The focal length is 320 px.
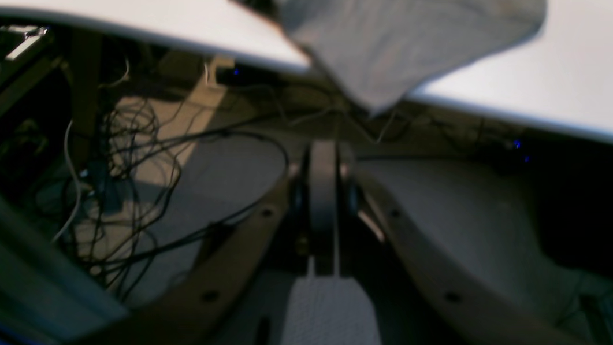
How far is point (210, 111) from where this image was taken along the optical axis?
1.156 metres

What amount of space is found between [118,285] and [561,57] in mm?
933

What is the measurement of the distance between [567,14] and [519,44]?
11.2 cm

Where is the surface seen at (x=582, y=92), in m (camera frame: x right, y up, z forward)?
(0.207, 0.060, 0.225)

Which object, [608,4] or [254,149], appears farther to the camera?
[254,149]

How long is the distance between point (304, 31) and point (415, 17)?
4.06 inches

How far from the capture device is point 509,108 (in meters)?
0.206

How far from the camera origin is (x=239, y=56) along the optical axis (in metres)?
0.208

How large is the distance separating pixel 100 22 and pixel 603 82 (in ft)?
1.202

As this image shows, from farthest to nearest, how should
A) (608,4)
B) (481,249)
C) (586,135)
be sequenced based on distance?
(481,249) > (608,4) > (586,135)

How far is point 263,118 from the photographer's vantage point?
115.2 centimetres

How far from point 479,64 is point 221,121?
1002 millimetres

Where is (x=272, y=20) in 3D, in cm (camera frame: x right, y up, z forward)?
(-2.3, 10.7, 23.1)

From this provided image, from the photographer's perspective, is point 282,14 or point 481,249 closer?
point 282,14

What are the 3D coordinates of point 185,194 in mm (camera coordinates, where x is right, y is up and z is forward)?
(-357, -66, 961)

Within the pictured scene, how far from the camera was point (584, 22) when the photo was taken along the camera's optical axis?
302 millimetres

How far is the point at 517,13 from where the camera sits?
0.285 meters

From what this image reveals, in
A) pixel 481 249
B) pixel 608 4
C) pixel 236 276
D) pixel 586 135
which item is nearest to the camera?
pixel 236 276

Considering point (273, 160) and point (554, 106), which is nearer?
point (554, 106)

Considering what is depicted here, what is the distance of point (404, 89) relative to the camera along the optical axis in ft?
0.654

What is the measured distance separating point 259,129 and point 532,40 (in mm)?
927

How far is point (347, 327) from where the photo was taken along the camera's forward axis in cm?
70.5

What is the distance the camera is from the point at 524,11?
28.9 centimetres
